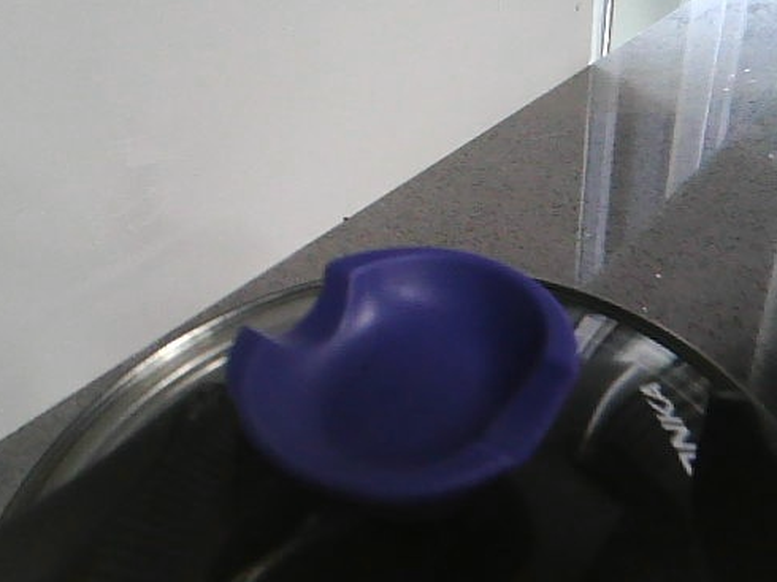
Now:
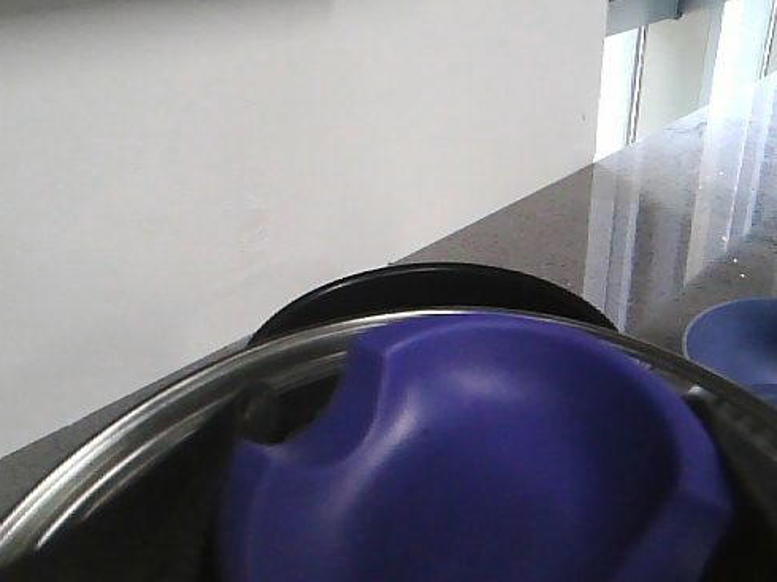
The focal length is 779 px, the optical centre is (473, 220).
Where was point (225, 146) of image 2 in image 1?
[71, 75]
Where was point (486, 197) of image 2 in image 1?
[463, 120]
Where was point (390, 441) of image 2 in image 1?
moved
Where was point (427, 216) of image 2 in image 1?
[390, 152]
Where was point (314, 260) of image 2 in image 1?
[237, 229]
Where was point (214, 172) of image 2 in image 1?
[57, 116]
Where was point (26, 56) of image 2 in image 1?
out of view
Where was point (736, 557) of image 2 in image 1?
on the gripper
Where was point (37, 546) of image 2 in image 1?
on the gripper
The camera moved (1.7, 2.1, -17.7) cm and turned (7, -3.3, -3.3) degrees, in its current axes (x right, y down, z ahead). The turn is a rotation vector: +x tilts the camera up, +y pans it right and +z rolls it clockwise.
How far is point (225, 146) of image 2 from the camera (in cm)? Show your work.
In image 1: (71, 75)
Lens distortion: small
Without the rotation = (71, 75) rotated by (-7, 3.3, 3.3) degrees = (138, 154)
Shift in x = 138 − 225 = -87 px
Pixels from centre = 138 − 473 = -335 px
Depth = (focal length × move right − pixels from centre × move ahead) ÷ shift = (779 × 1.7 − (-335) × (-17.7)) ÷ (-87) = (1324.3 − 5929.5) ÷ (-87) = -4605.2 ÷ (-87) = 52.9 cm
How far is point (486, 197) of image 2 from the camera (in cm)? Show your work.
In image 1: (463, 120)
Lens distortion: small
Without the rotation = (463, 120) rotated by (-7, 3.3, 3.3) degrees = (511, 217)
Shift in x = 511 − 486 = 25 px
Pixels from centre = 511 − 473 = 38 px
Depth = (focal length × move right − pixels from centre × move ahead) ÷ shift = (779 × 1.7 − 38 × (-17.7)) ÷ 25 = (1324.3 − (-672.6)) ÷ 25 = 1996.9 ÷ 25 = 79.9 cm
